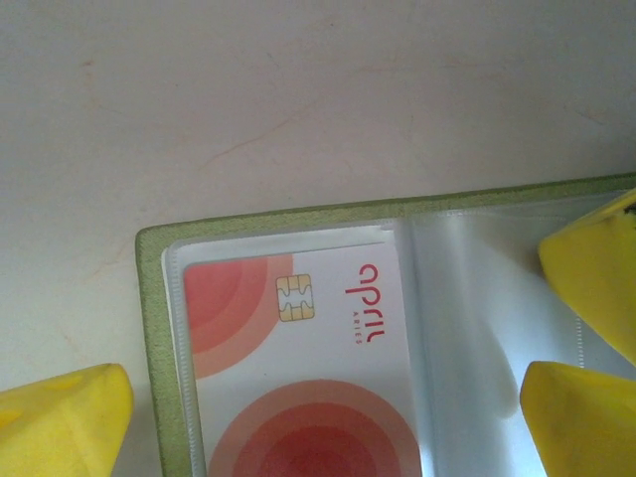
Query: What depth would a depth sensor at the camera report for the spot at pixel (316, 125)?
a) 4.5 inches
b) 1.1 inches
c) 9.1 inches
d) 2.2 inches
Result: a
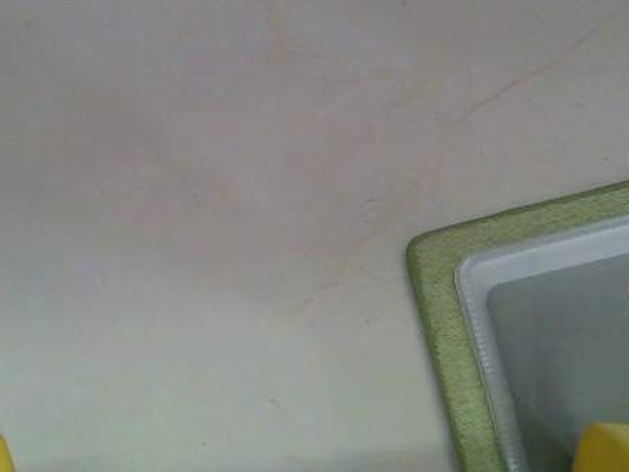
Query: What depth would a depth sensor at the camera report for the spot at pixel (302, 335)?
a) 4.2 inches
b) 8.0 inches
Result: a
